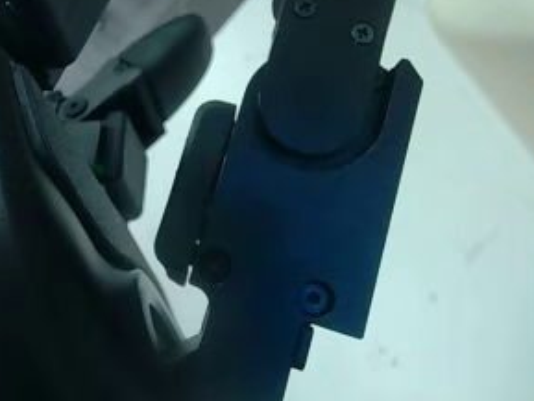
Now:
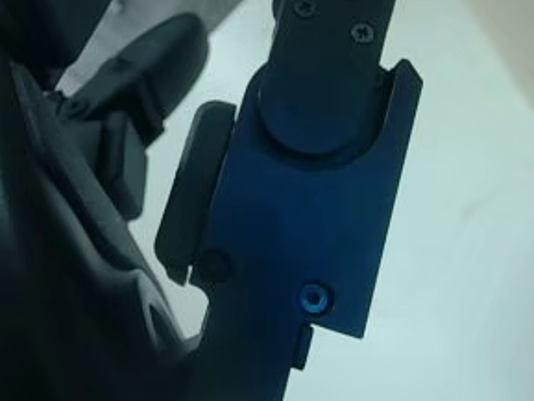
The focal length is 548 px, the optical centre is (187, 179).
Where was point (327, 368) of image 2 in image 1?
out of view
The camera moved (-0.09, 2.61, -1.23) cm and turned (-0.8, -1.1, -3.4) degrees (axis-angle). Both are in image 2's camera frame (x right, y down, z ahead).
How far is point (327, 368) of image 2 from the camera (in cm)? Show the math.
In image 1: out of view, so can't triangulate
Depth by eye ≈ 30.5 cm
